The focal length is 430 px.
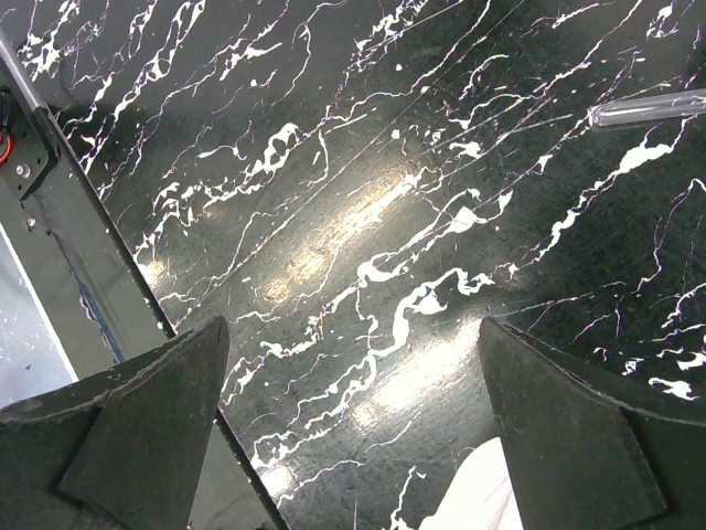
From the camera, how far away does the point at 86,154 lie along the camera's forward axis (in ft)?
1.426

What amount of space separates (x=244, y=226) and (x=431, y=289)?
16.5 cm

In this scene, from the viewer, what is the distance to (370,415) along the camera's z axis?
12.44 inches

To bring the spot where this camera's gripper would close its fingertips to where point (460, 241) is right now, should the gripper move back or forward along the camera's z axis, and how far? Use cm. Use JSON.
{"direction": "forward", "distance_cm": 14.4}

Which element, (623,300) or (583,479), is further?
(623,300)

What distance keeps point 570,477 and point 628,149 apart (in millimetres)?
238

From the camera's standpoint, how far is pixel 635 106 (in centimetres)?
25.6

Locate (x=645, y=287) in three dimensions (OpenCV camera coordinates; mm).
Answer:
(170, 11, 253)

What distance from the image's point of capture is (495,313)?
0.932 feet

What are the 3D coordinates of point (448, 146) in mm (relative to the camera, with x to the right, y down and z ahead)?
(63, -85, 298)

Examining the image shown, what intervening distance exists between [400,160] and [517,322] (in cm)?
13.8

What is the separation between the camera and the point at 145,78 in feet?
1.331

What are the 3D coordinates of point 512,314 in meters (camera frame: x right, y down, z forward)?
(0.101, 0.029, 0.280)

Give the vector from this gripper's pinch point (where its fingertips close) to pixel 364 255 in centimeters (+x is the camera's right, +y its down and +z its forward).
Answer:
(0.7, -3.0, 17.0)

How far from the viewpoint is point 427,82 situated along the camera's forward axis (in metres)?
0.304

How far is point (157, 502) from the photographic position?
3.78 inches

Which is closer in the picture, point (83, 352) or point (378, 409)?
point (378, 409)

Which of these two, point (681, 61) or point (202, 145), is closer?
point (681, 61)

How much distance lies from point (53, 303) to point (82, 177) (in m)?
0.134

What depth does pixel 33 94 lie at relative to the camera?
1.524 feet

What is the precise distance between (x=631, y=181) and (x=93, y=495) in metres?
0.293

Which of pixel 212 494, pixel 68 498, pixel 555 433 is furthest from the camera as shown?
pixel 212 494

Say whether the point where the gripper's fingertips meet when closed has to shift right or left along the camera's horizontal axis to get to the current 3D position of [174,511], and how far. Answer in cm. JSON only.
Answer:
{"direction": "left", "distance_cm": 4.3}

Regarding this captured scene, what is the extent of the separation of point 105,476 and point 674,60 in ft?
1.078

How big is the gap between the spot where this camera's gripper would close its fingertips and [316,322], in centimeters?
18.8

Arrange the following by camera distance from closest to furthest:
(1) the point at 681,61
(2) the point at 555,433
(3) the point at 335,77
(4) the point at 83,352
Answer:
(2) the point at 555,433 < (1) the point at 681,61 < (3) the point at 335,77 < (4) the point at 83,352

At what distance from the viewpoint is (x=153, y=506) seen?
0.309ft
